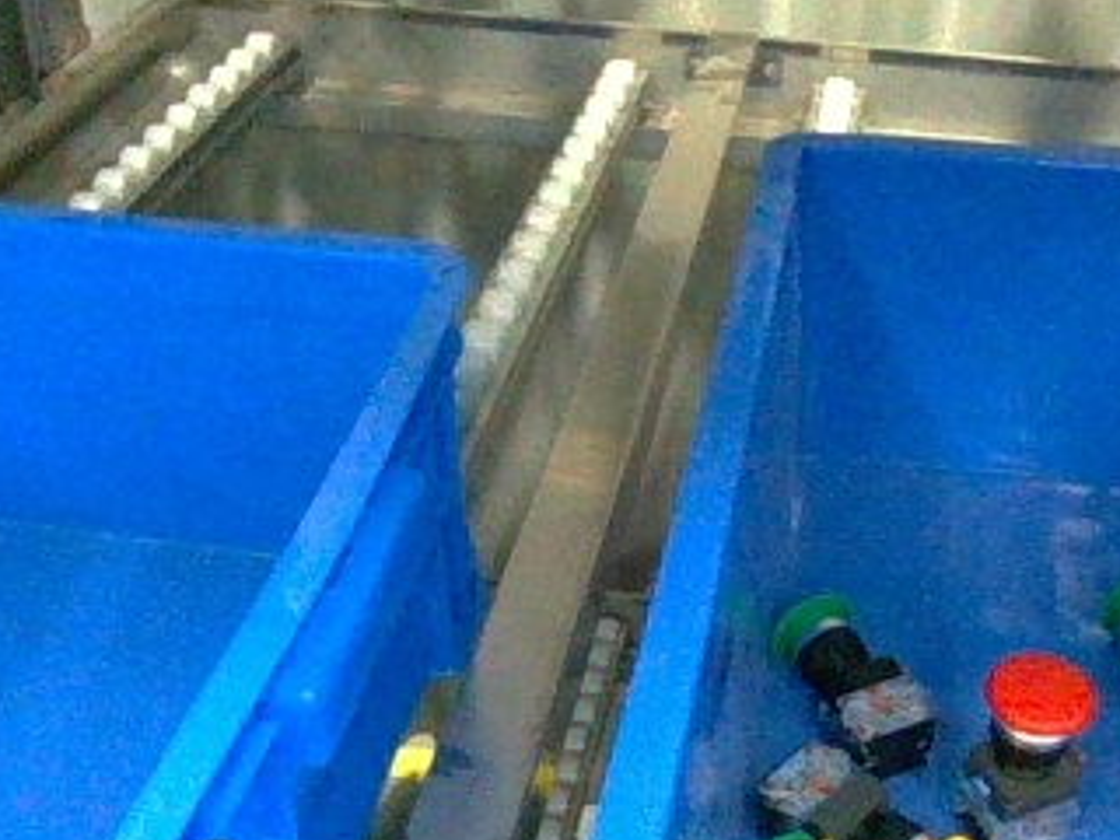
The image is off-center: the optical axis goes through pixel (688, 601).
Input: Tell me the x, y and z of the red button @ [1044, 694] as seen from the camera, in metres, with x right, y down, z forward.
Output: (0.137, 0.035, 0.535)
